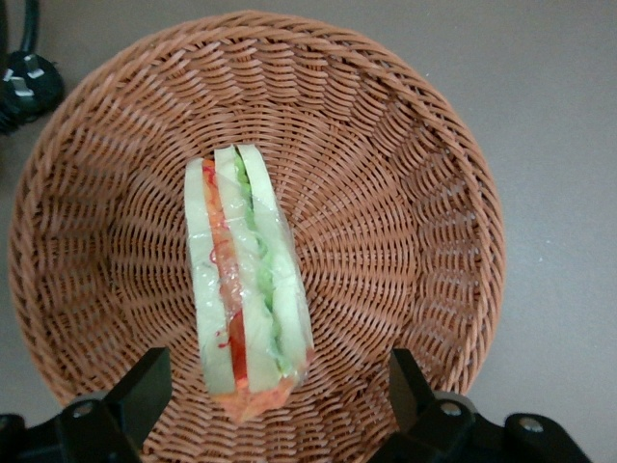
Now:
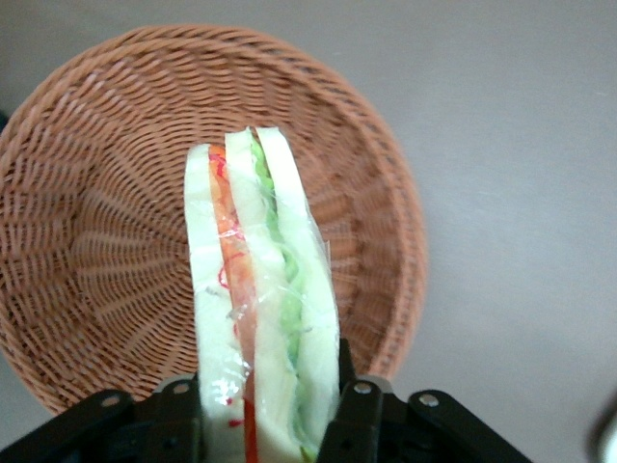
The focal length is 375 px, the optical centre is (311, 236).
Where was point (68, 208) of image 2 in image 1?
[115, 188]
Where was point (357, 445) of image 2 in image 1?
on the gripper
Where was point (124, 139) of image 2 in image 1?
[190, 124]
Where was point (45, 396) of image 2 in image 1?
[64, 394]
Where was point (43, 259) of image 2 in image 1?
[80, 240]
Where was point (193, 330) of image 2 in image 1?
hidden
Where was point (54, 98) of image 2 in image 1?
[135, 70]
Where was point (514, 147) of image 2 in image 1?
[585, 199]
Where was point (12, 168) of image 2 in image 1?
[71, 137]
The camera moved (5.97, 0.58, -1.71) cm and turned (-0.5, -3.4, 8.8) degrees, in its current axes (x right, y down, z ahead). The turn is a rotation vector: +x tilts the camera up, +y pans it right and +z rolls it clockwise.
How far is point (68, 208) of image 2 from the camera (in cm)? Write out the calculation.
In image 1: (115, 188)
Lens distortion: small
With the camera's turn undone = (115, 188) rotated by (0.5, 3.4, -8.8) degrees = (137, 214)
Disparity in x = 137 - 68 = 69 px
Pixels from centre = 137 - 311 = -174 px
Depth = (focal length * move right - pixels from centre * move ahead) / disparity = (375 * 5.97 - (-174) * (-1.71)) / 69 = (2238.75 - 297.54) / 69 = 1941.21 / 69 = 28.1 cm
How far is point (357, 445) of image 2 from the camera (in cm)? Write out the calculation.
In image 1: it moves with the camera, so can't triangulate
Depth by eye ≈ 8.4 cm
